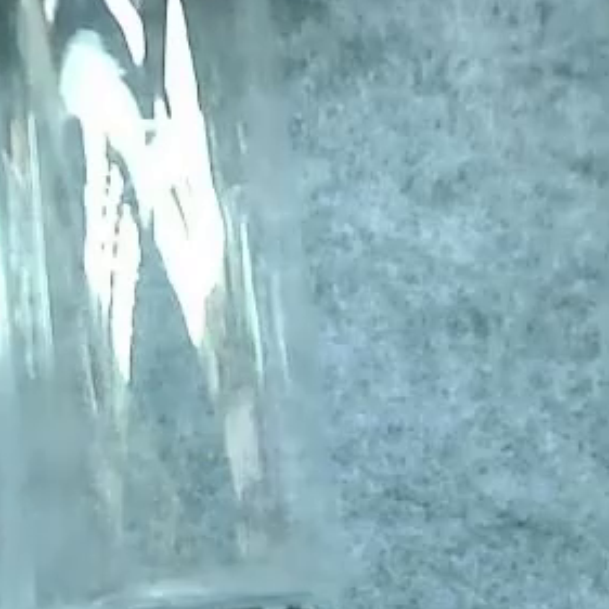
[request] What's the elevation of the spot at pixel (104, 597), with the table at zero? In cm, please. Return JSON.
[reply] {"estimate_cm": 0.0}
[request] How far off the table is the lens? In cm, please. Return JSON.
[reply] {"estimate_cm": 13.9}
